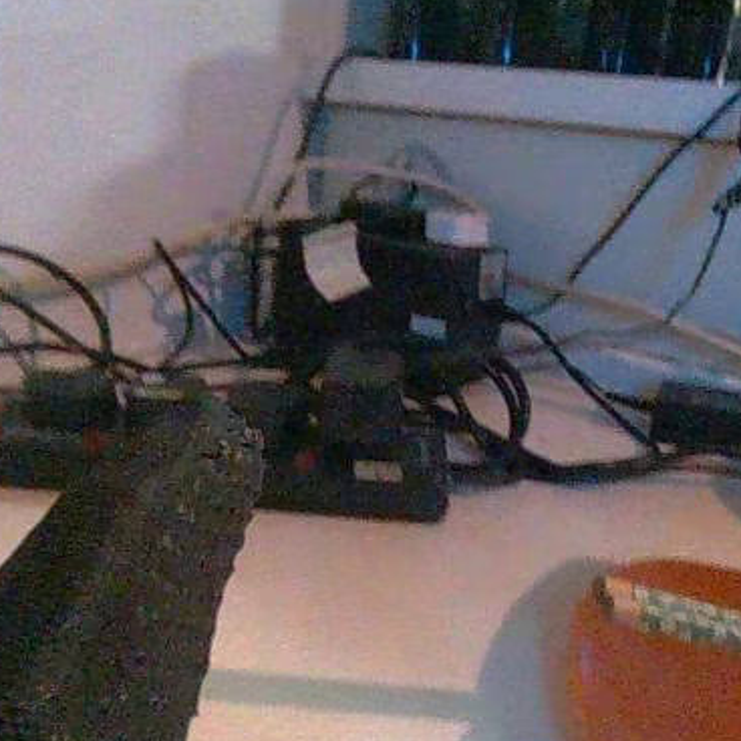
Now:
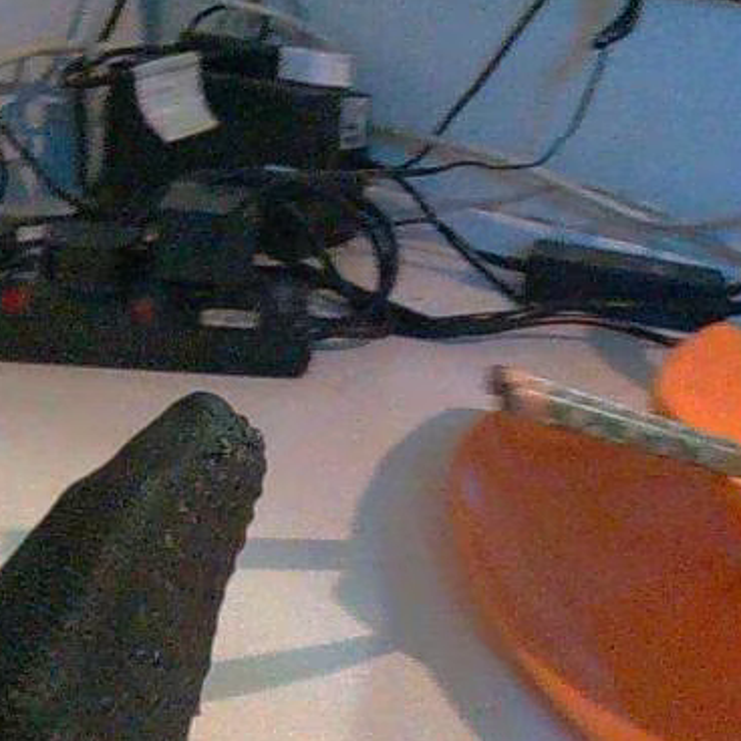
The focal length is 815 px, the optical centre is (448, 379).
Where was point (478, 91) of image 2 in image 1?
[607, 243]
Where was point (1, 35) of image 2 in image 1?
[195, 209]
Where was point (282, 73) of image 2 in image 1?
[429, 234]
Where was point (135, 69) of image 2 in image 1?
[303, 238]
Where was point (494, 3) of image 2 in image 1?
[622, 166]
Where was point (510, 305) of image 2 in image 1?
[636, 448]
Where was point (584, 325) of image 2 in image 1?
[708, 472]
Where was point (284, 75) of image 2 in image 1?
[431, 236]
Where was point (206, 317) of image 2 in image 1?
[358, 470]
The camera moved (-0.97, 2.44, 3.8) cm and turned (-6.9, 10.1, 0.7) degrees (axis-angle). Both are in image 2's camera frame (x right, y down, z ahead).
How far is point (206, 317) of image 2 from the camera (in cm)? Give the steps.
Same point in image 1: (358, 470)
Lens distortion: small
With the camera's turn undone = (358, 470) rotated by (6.9, -10.1, -0.7) degrees = (210, 375)
Shift in y = 375 - 317 = 58 px
Pixels from centre = 375 - 379 = -4 px
Depth = (focal length × move down - pixels from centre × move ahead) / shift = (815 × 2.44 - (-4) × 3.8) / 58 = (1988.6 - (-15.2)) / 58 = 2003.8 / 58 = 34.5 cm
